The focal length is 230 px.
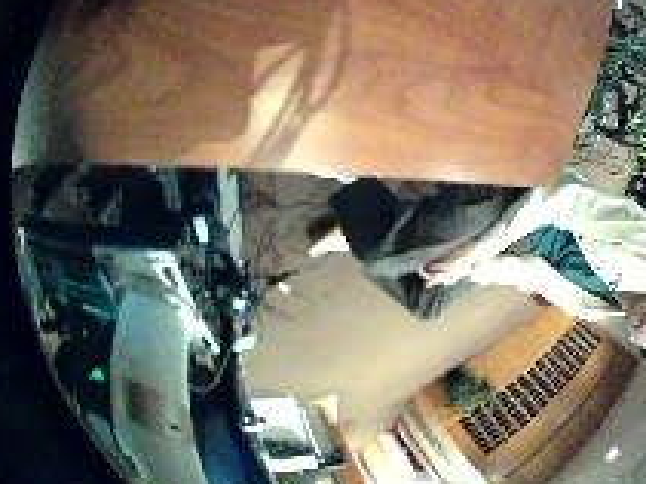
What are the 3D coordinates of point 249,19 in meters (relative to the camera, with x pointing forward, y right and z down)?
(0.093, -0.054, -0.110)

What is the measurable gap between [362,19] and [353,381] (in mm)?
3010

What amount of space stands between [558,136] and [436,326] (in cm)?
251.6

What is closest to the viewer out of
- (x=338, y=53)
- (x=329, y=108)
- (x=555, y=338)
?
(x=338, y=53)

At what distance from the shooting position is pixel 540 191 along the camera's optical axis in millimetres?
370

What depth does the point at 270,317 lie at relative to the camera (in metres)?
1.516

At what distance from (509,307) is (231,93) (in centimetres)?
408.9

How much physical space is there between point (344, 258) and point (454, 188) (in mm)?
935

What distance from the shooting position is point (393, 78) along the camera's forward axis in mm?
118

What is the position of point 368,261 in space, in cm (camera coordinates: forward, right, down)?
(47.6, 9.1, 4.2)

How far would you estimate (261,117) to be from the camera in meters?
0.129

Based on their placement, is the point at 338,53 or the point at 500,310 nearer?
the point at 338,53

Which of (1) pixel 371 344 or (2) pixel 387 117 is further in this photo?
(1) pixel 371 344

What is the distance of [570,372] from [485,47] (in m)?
6.020

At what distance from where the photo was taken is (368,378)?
2.616 m

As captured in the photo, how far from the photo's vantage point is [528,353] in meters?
3.259

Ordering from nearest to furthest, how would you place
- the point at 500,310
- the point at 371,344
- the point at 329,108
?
the point at 329,108, the point at 371,344, the point at 500,310

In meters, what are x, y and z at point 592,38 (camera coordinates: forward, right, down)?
(0.063, 0.287, -0.235)

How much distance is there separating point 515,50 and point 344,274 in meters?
1.356

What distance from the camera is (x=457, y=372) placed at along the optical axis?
3584mm

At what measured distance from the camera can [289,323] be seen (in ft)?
5.224

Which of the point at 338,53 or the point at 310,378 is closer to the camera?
the point at 338,53

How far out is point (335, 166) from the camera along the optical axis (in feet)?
0.508
